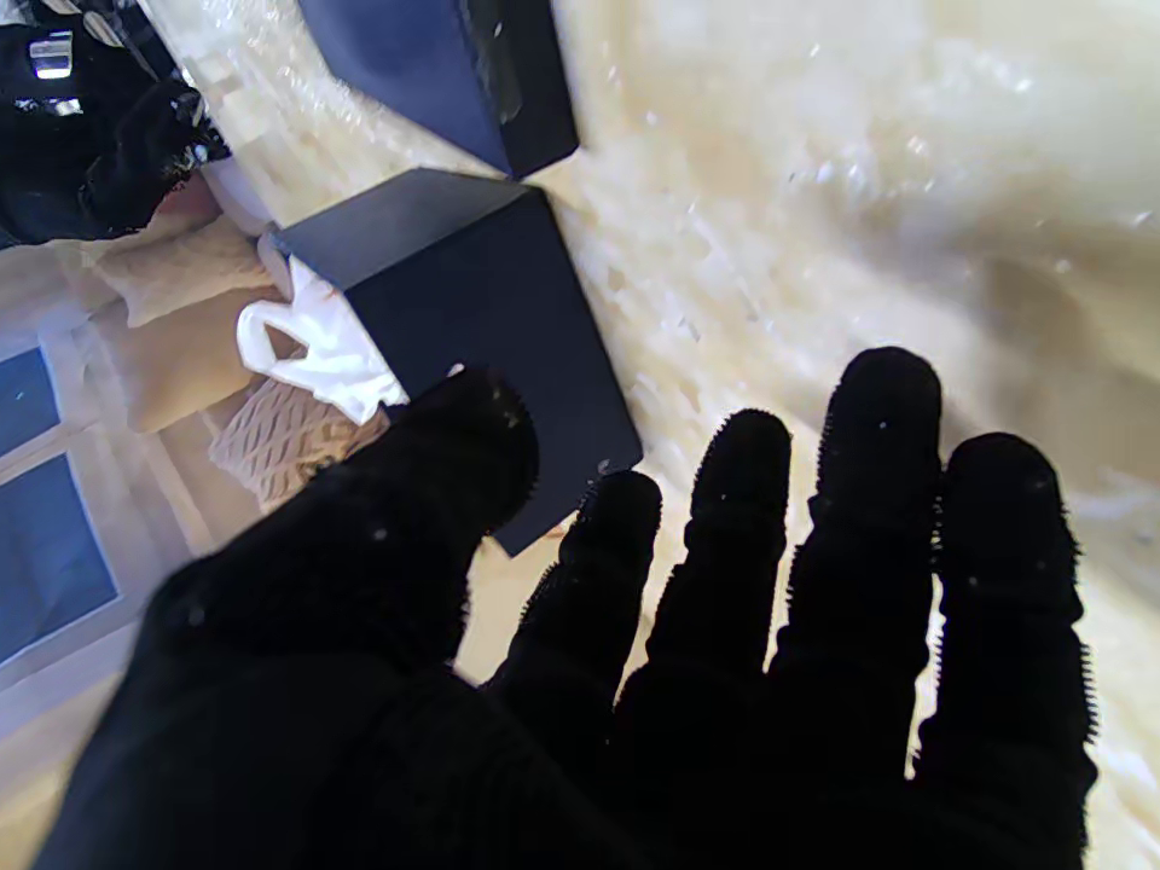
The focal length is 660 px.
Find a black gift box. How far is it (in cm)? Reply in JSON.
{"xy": [438, 249], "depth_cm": 20.3}
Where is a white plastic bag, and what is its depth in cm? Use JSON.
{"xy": [347, 376], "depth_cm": 24.9}
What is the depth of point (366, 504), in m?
0.069
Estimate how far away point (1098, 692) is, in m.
0.156
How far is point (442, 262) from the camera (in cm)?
20.4
